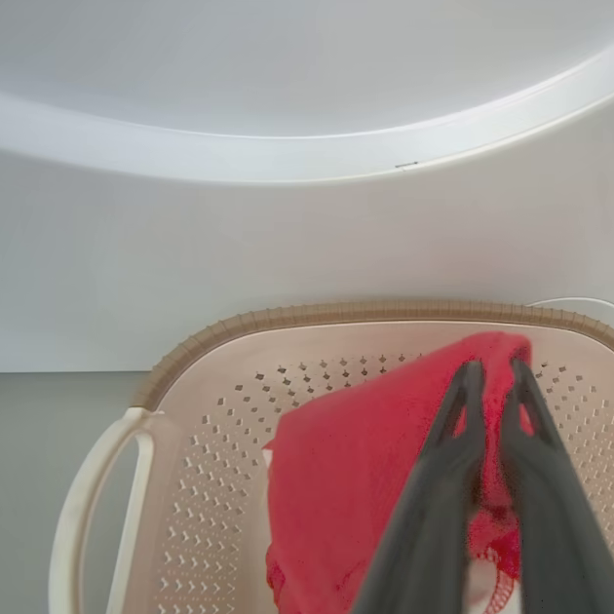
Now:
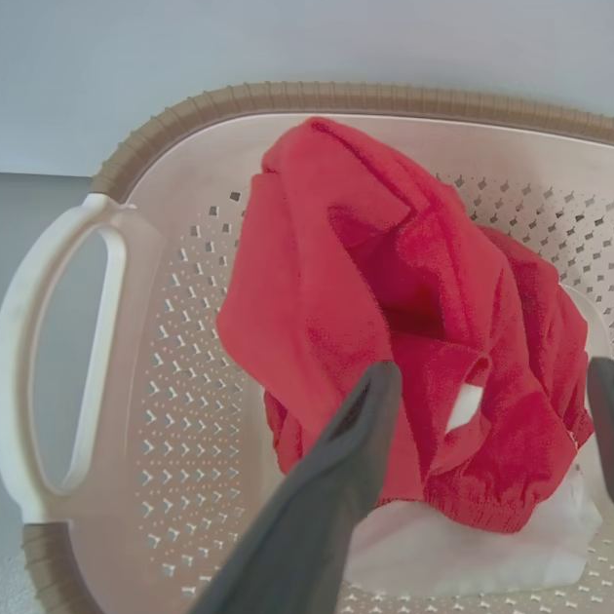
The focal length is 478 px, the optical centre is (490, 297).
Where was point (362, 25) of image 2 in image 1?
[339, 268]
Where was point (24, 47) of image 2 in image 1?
[80, 295]
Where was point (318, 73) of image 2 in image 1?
[307, 296]
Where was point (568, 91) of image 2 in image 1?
[503, 290]
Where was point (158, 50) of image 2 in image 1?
[185, 292]
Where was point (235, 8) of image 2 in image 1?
[245, 265]
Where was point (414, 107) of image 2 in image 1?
[384, 314]
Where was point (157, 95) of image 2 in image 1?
[180, 319]
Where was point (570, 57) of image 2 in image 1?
[499, 270]
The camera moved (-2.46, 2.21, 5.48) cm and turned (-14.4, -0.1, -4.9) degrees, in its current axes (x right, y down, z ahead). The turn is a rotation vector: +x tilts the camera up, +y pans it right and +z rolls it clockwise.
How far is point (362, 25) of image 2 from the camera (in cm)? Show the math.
Same point in image 1: (339, 268)
Lens distortion: small
Without the rotation = (339, 268) rotated by (14.4, 0.1, 4.9) degrees = (341, 129)
Parallax in y = 129 - 25 = 104 px
Pixels from centre = 129 - 297 = -168 px
Depth = (focal length × move down - pixels from centre × move ahead) / parallax = (478 × 2.21 - (-168) × 5.48) / 104 = (1056.38 - (-920.64)) / 104 = 1977.02 / 104 = 19.0 cm
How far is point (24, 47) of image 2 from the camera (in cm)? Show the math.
Same point in image 1: (80, 295)
Lens distortion: too large to triangulate
Depth ≈ 18.5 cm
